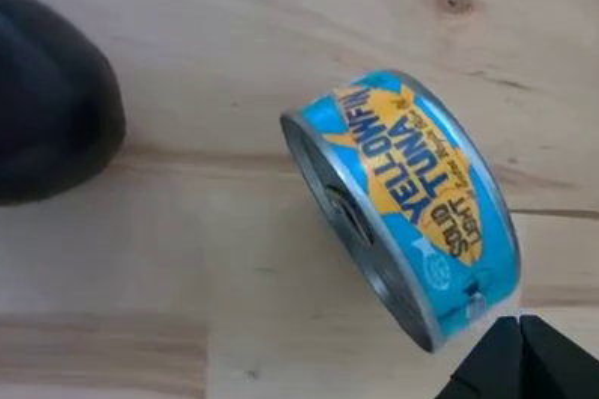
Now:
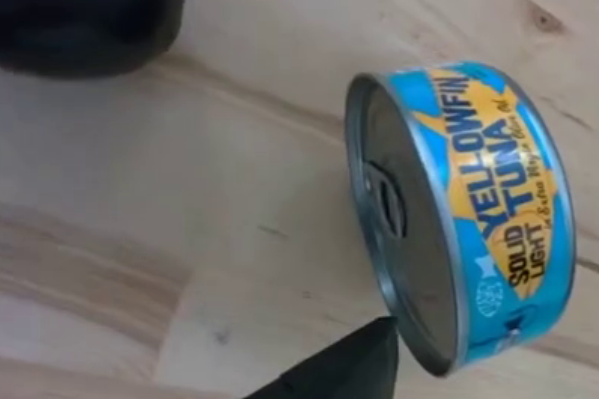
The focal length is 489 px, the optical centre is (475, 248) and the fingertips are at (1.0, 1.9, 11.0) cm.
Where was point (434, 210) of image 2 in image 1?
[363, 214]
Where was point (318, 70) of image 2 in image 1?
[257, 119]
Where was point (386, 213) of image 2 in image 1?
[353, 225]
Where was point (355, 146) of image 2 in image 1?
[312, 174]
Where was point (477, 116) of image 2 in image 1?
[380, 121]
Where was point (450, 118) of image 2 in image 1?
[356, 130]
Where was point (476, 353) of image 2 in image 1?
[449, 323]
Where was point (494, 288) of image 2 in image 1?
[439, 263]
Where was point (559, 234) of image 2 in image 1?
[483, 199]
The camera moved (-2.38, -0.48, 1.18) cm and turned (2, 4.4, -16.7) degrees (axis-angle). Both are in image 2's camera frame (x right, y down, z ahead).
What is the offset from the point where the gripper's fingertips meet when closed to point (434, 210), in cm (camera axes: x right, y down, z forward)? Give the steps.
Same point in image 1: (363, 214)
Lens distortion: small
Without the rotation = (363, 214) rotated by (-2, -4.4, 16.7) degrees = (336, 194)
Disparity in x = 336 - 434 = -98 px
Pixels from centre = 336 - 475 = -139 px
Depth = (focal length * move right - pixels from centre * move ahead) / disparity = (489 * (-2.38) - (-139) * 1.18) / (-98) = (-1163.82 - (-164.02)) / (-98) = -999.8 / (-98) = 10.2 cm
Right of the camera = (x - centre x) * depth / focal length = (434 - 475) * 10.2 / 489 = -0.9 cm
Down from the camera = (y - centre y) * depth / focal length = (210 - 248) * 10.2 / 489 = -0.8 cm
Offset = (right, down, depth) - fingertips = (-0.9, -0.8, 10.2) - (1.0, 1.9, 11.0) = (-1.9, -2.7, -0.8) cm
Between the fingers? no
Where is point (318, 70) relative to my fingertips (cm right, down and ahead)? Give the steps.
Same point in image 1: (257, 119)
Lens distortion: small
Without the rotation = (257, 119) rotated by (-2, -4.4, 16.7) degrees = (259, 69)
Disparity in x = 259 - 318 = -59 px
Pixels from centre = 259 - 475 = -216 px
Depth = (focal length * move right - pixels from centre * move ahead) / disparity = (489 * (-2.38) - (-216) * 1.18) / (-59) = (-1163.82 - (-254.88)) / (-59) = -908.94 / (-59) = 15.4 cm
Right of the camera = (x - centre x) * depth / focal length = (318 - 475) * 15.4 / 489 = -4.9 cm
Down from the camera = (y - centre y) * depth / focal length = (70 - 248) * 15.4 / 489 = -5.6 cm
Offset = (right, down, depth) - fingertips = (-4.9, -5.6, 15.4) - (1.0, 1.9, 11.0) = (-5.9, -7.5, 4.4) cm
Between the fingers? no
